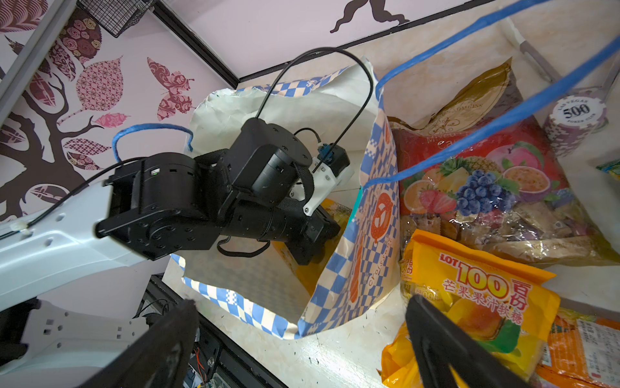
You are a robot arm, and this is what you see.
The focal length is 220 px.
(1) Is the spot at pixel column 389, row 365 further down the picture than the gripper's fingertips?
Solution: yes
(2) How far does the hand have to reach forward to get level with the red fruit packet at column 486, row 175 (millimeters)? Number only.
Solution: 178
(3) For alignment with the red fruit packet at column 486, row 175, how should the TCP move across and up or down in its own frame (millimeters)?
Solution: right: 231; down: 24
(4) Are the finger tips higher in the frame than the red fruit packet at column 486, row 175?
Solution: no
